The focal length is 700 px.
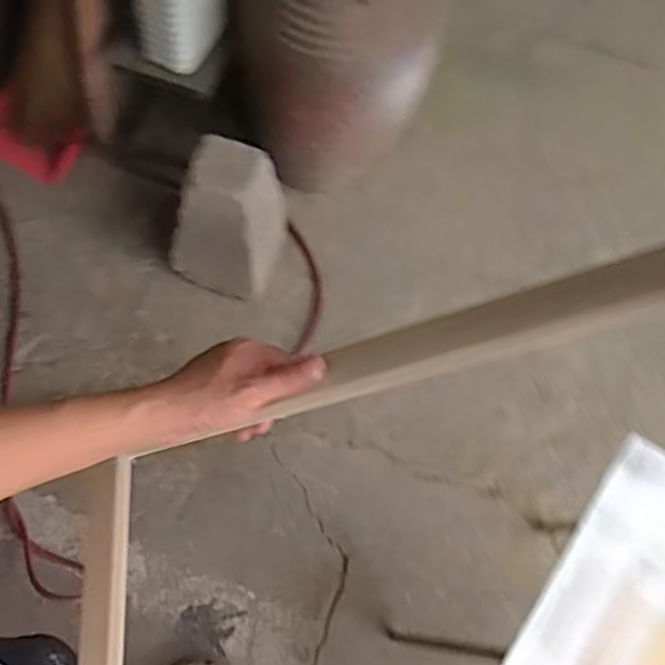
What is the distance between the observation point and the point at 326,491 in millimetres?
1391

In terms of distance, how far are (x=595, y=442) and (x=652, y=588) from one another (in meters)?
0.57

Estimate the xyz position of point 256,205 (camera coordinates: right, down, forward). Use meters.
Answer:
(-0.155, -0.244, 1.401)

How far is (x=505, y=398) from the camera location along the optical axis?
1.58 meters

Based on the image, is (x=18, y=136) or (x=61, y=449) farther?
(x=18, y=136)

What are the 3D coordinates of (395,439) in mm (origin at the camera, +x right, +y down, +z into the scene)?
(125, 225, 1471)

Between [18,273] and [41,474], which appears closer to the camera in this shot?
[41,474]

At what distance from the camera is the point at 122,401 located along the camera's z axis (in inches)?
18.97

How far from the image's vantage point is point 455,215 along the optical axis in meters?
1.78

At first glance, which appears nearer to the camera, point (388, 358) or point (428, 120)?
point (388, 358)

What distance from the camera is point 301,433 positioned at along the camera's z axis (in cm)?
141.9

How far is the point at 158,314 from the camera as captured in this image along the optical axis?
4.974 ft

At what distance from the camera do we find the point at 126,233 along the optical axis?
156.8 cm

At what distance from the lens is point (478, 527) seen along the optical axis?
1423 mm

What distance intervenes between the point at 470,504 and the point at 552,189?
2.785 feet

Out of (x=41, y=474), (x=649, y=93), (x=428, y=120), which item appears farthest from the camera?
(x=649, y=93)

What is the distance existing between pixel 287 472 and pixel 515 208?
2.928 feet

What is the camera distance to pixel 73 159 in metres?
1.58

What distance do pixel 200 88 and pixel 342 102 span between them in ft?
0.91

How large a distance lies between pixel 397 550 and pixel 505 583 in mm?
210

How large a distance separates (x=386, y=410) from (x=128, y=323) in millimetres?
586

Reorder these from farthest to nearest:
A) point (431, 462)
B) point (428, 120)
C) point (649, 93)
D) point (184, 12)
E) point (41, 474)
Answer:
point (649, 93)
point (428, 120)
point (431, 462)
point (184, 12)
point (41, 474)

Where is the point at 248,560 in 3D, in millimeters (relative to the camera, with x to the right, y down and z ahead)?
(-165, 448, 1329)
